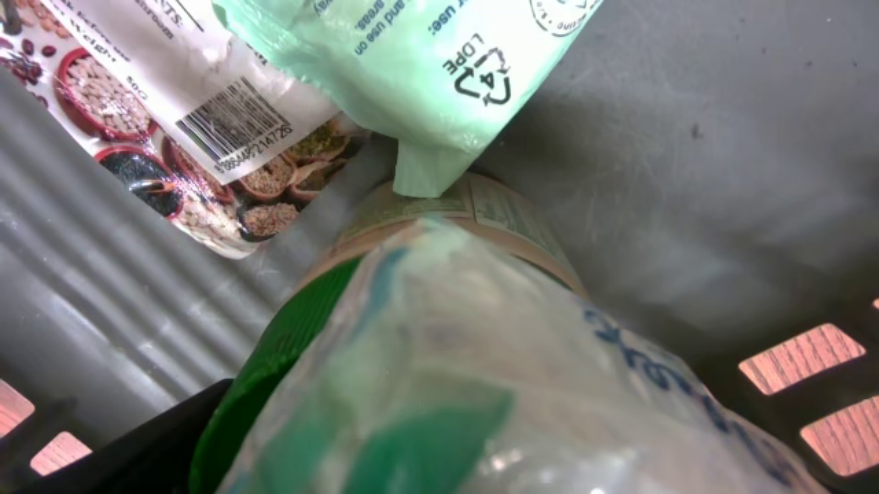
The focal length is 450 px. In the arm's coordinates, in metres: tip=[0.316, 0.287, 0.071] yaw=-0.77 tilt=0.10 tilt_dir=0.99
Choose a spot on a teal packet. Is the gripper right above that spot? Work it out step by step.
Teal packet: at (431, 67)
Where the gripper would land: (441, 299)
Offset right in the image: about -0.001 m
Offset up in the image: about 0.067 m
Image right, in the arm's axes = (cos(yaw), sin(yaw)) = (cos(-0.77), sin(-0.77)) = (0.718, -0.696)
Image up, in the arm's axes = (-sin(yaw), cos(yaw)) = (0.696, 0.718)
Move = offset right * image right + offset up * image up = -0.001 * (0.718, -0.696) + 0.067 * (0.696, 0.718) = (0.046, 0.049) m
Goal = tip + move = (0.316, 0.287) + (0.046, 0.049) = (0.362, 0.336) m
Distance to move = sqrt(0.046^2 + 0.049^2) = 0.067 m
Lined up (within 0.02 m)? 0.067 >= 0.02, so no
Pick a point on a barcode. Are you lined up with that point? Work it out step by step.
Barcode: at (236, 117)
Where the gripper would land: (441, 299)
Offset right in the image: about -0.042 m
Offset up in the image: about 0.058 m
Image right, in the arm's axes = (cos(yaw), sin(yaw)) = (cos(-0.77), sin(-0.77)) = (0.718, -0.696)
Image up, in the arm's axes = (-sin(yaw), cos(yaw)) = (0.696, 0.718)
Move = offset right * image right + offset up * image up = -0.042 * (0.718, -0.696) + 0.058 * (0.696, 0.718) = (0.010, 0.071) m
Goal = tip + move = (0.316, 0.287) + (0.010, 0.071) = (0.326, 0.358) m
Distance to move = sqrt(0.010^2 + 0.071^2) = 0.072 m
Lined up (within 0.02 m)? 0.072 >= 0.02, so no
